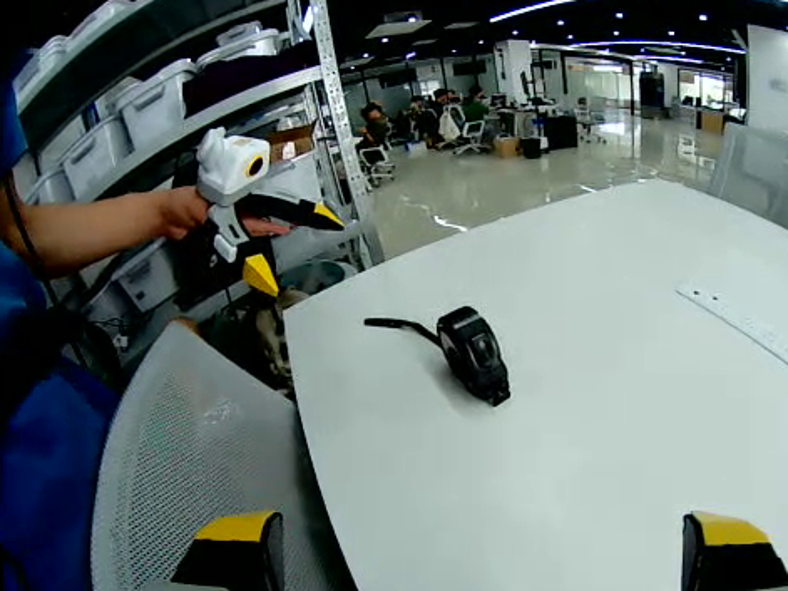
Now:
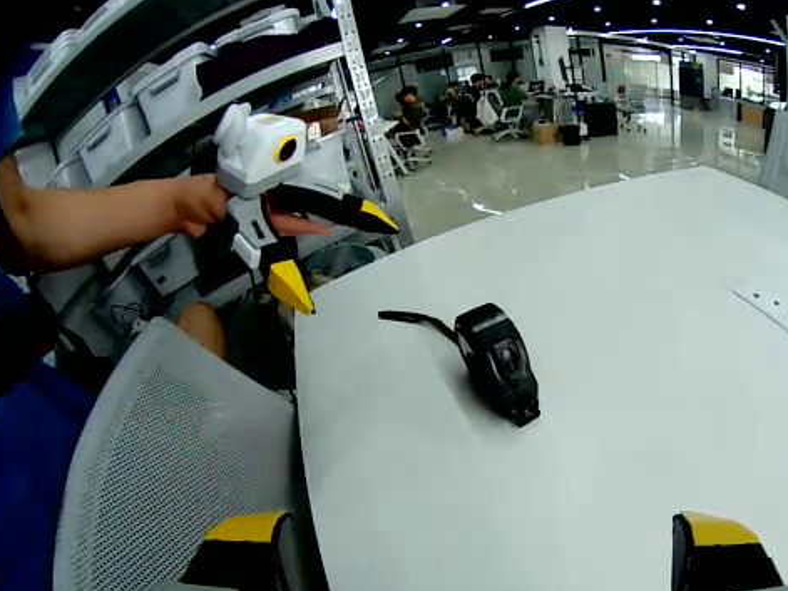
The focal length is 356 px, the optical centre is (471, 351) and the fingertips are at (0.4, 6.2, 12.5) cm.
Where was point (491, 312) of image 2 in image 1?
[467, 313]
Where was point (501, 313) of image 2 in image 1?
[475, 314]
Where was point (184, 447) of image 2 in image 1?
[201, 441]
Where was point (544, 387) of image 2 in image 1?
[513, 375]
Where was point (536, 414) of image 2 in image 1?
[507, 395]
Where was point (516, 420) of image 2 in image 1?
[491, 400]
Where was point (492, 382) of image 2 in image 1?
[471, 369]
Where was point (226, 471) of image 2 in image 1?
[239, 463]
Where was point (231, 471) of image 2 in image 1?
[243, 463]
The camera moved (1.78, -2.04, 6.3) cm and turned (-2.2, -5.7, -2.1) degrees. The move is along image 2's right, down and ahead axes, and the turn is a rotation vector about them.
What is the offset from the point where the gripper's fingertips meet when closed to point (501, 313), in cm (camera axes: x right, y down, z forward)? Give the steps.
In image 1: (475, 314)
Lens distortion: too large to triangulate
Depth ≈ 30.8 cm
Right of the camera = (x − centre x) × depth ÷ focal length = (501 − 471) × 30.8 ÷ 356 = 2.6 cm
Down from the camera = (y − centre y) × depth ÷ focal length = (313 − 351) × 30.8 ÷ 356 = -3.3 cm
From the fingertips = (right, down, depth) − fingertips = (2.6, -3.3, 30.8) − (0.4, 6.2, 12.5) = (2.2, -9.5, 18.3) cm
Would closing now pinch that exact spot? no
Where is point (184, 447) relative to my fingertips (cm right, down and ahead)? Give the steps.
In image 1: (201, 441)
Lens distortion: too large to triangulate
Depth ≈ 22.0 cm
Right of the camera ≈ -24.2 cm
Down from the camera ≈ 8.1 cm
From the fingertips = (right, down, depth) − fingertips = (-24.2, 8.1, 22.0) − (0.4, 6.2, 12.5) = (-24.6, 1.9, 9.5) cm
Would closing now pinch that exact spot? no
